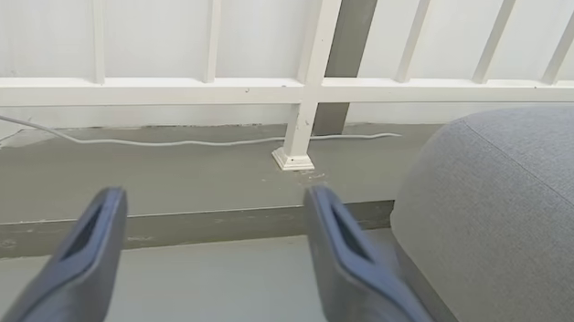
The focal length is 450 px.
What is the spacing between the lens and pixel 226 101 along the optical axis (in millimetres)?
812

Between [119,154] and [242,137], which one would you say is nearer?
[119,154]

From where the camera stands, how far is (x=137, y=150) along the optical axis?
0.888 meters

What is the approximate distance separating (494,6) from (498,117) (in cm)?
63.5

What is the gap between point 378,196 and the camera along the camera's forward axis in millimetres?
911

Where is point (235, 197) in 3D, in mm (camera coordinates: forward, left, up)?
(818, 96, -67)

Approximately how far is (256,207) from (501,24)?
1.980ft

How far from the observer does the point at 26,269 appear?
0.655 metres

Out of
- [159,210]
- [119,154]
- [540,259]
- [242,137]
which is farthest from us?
[242,137]

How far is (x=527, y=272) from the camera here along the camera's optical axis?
533 mm

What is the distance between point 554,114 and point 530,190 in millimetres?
169

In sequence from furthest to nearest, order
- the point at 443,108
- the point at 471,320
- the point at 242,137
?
the point at 443,108, the point at 242,137, the point at 471,320

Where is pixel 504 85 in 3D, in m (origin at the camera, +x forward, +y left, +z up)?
(1.043, -0.452, 0.159)

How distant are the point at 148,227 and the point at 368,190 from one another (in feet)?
1.439

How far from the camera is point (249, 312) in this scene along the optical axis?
0.691m

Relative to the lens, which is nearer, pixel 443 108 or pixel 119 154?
pixel 119 154

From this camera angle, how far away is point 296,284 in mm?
764

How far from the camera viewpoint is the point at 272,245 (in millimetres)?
834

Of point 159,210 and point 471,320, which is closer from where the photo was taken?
point 471,320

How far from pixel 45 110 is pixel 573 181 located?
36.29 inches

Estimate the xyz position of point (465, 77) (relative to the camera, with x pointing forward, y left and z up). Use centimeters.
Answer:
(126.9, -45.4, 21.7)

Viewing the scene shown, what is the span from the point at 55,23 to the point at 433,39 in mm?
877

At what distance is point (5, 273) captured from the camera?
0.641 meters
